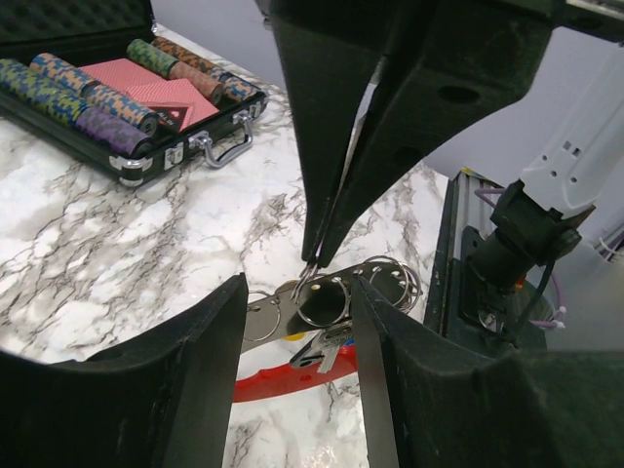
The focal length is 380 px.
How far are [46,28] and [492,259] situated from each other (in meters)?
0.614

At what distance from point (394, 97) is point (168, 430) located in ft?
0.255

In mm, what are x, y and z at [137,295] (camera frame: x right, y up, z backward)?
(-143, -46, -307)

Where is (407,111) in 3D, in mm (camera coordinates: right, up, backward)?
(21, 28, -85)

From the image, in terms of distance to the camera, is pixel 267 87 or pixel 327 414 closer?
pixel 327 414

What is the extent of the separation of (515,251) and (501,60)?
43.1cm

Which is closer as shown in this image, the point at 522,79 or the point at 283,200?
the point at 522,79

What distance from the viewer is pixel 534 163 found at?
38.6 cm

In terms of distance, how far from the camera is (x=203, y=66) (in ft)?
1.832

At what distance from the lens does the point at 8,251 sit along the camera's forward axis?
11.57 inches

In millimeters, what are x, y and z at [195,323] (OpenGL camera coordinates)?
(-30, -21, -97)

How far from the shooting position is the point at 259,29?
702 millimetres

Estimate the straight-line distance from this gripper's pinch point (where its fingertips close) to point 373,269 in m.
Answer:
0.039

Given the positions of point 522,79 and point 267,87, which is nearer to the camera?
point 522,79

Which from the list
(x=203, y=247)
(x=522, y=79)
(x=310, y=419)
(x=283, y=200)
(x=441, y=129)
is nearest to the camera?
(x=522, y=79)

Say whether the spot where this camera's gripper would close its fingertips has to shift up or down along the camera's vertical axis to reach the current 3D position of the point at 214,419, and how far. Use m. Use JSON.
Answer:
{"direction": "down", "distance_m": 0.026}

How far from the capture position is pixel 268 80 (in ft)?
2.445

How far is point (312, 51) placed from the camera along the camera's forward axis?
71 millimetres

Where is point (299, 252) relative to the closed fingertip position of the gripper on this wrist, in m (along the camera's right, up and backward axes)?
(-0.010, 0.004, -0.265)

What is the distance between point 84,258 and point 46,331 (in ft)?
0.228

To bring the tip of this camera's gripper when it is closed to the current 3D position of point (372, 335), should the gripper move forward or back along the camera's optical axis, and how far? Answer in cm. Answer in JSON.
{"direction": "back", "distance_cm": 5.6}

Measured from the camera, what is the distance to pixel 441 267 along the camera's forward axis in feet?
1.614

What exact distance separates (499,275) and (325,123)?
43.8 cm

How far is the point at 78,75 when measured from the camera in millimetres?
419

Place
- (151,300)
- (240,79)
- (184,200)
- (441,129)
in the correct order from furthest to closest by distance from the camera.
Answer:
1. (240,79)
2. (184,200)
3. (151,300)
4. (441,129)

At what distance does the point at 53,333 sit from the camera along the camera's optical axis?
263mm

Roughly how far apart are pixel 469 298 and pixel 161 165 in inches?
14.90
